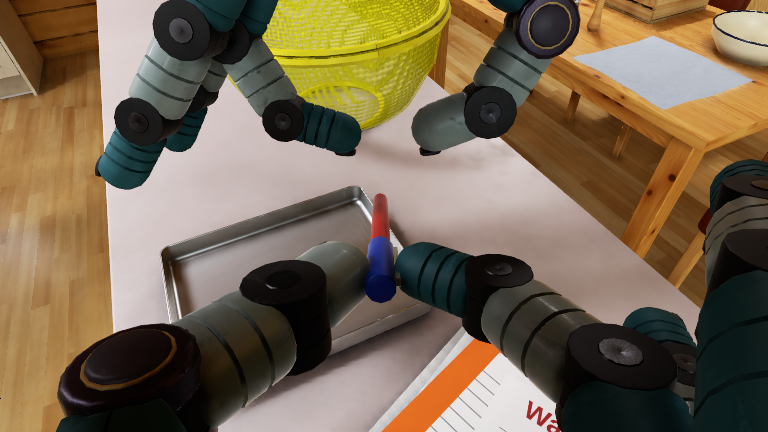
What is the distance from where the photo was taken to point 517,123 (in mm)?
2562

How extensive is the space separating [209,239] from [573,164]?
219.2 centimetres

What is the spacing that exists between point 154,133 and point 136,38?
2.305 ft

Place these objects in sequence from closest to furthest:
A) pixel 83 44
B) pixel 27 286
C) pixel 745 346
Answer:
pixel 745 346 < pixel 27 286 < pixel 83 44

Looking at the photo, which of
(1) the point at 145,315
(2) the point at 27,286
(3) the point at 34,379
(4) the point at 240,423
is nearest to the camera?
(4) the point at 240,423

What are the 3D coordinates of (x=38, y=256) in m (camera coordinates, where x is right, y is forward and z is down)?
(-1.490, 1.942, 0.175)

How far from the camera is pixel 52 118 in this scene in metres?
2.741

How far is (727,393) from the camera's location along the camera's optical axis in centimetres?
7.1

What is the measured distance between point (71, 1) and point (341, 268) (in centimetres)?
402.6

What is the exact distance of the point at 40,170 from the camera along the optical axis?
2.375 m

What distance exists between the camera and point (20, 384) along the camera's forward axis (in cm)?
152.9

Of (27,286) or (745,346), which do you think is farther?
(27,286)

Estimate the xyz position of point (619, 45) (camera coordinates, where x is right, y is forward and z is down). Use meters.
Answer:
(0.802, 1.533, -0.580)

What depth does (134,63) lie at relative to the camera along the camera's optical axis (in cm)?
73.1

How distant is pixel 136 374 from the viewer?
0.115 metres

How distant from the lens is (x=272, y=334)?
5.72 inches

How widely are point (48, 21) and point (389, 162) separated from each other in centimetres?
382.0

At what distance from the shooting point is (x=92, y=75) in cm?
313.0

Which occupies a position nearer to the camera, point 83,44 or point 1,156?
point 1,156

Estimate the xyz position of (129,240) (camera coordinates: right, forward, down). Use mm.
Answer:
(-254, 449, 24)

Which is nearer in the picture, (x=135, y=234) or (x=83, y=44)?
(x=135, y=234)

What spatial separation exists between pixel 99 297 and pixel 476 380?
1902mm

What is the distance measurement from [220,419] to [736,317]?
13.2 centimetres
